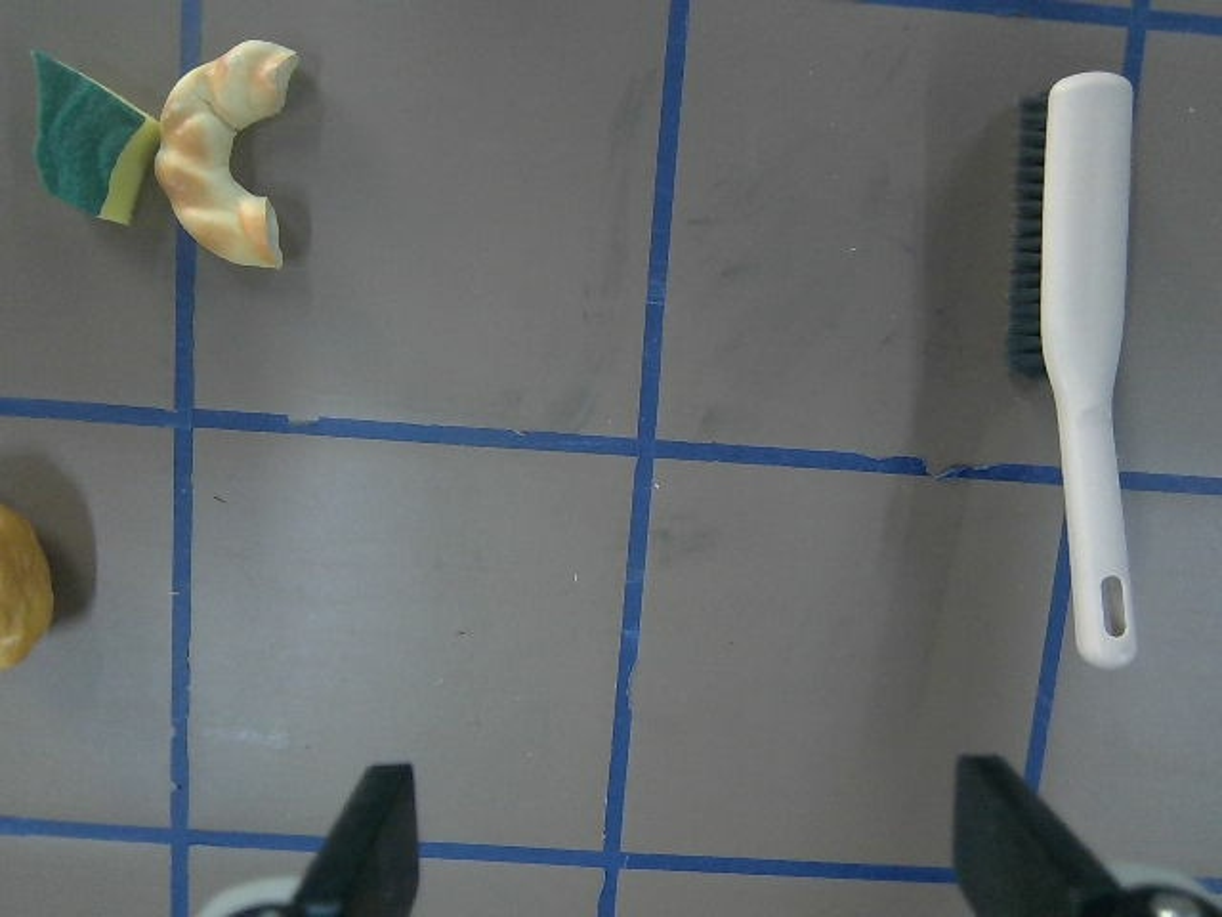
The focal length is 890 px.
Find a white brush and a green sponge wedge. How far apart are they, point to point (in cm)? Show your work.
White brush: at (1079, 344), depth ≈ 41.5 cm
Green sponge wedge: at (86, 140), depth ≈ 41.9 cm
Offset in the image plane ≈ 47.9 cm
Depth offset = 41.9 − 41.5 = 0.4 cm
Distance = √(offset in the image plane² + depth offset²) = √(47.9² + 0.4²) = 47.9 cm
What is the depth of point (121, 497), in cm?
47.0
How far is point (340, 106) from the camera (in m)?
0.446
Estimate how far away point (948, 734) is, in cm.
50.0
